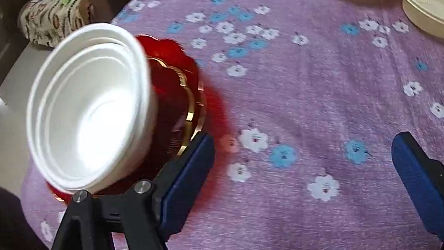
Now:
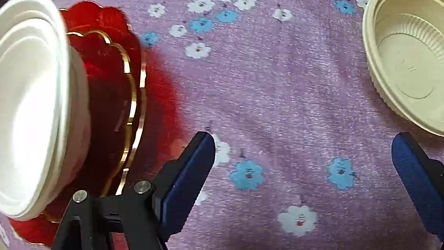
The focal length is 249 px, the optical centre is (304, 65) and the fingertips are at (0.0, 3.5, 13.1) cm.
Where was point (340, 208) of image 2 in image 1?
[357, 178]
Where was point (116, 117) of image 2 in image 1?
[173, 121]
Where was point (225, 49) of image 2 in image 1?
[259, 68]
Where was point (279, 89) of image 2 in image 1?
[303, 94]
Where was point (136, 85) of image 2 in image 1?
[193, 95]
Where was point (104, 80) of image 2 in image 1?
[162, 94]
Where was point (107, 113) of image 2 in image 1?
[165, 119]
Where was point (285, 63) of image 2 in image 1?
[306, 74]
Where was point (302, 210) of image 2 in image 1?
[326, 179]
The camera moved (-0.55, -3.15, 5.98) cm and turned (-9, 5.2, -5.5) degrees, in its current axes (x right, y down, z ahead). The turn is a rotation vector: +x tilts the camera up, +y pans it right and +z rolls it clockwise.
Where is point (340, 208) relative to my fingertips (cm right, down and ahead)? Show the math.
In image 1: (357, 178)
Lens distortion: too large to triangulate
Depth ≈ 15.2 cm
Right of the camera ≈ 2.5 cm
Down from the camera ≈ 10.0 cm
Offset = (right, down, depth) - fingertips = (2.5, 10.0, 15.2) - (0.0, 3.5, 13.1) = (2.5, 6.5, 2.1) cm
Between the fingers? no
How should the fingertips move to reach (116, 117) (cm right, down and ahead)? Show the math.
In image 1: (173, 121)
Lens distortion: too large to triangulate
Depth ≈ 14.8 cm
Right of the camera ≈ -14.5 cm
Down from the camera ≈ 4.0 cm
Offset = (right, down, depth) - fingertips = (-14.5, 4.0, 14.8) - (0.0, 3.5, 13.1) = (-14.5, 0.5, 1.7) cm
Between the fingers? no
